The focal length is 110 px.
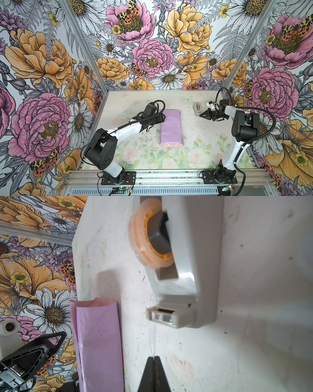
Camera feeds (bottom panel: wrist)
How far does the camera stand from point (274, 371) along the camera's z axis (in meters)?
0.07

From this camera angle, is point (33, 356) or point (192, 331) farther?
point (33, 356)

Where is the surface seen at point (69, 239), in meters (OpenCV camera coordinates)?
(-0.576, -0.339, 0.731)

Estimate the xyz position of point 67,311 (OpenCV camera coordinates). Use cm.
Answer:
(-61.6, 11.2, 73.6)

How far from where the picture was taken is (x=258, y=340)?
0.08m

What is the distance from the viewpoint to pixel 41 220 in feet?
1.78

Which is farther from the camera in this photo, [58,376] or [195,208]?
[58,376]

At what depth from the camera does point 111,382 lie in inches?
9.06

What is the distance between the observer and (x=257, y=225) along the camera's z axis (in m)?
0.08

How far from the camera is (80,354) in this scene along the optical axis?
0.20 metres

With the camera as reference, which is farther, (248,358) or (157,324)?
(157,324)

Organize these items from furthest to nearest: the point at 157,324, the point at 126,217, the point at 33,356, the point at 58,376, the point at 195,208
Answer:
the point at 58,376
the point at 33,356
the point at 126,217
the point at 157,324
the point at 195,208

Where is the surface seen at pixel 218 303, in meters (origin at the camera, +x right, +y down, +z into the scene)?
(0.053, 0.008, 0.096)

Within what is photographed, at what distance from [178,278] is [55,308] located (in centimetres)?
91.7

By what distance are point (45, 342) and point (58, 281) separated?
1.835ft

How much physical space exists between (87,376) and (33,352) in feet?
0.51

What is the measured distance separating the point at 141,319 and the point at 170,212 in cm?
14.7

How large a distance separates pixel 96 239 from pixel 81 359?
11.72 inches

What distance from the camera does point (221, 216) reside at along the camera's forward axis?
0.09 metres

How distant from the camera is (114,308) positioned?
22.3cm

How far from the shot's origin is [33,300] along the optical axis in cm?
62.9

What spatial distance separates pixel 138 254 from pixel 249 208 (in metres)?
0.08

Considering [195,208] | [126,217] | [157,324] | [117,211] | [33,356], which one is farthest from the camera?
[33,356]
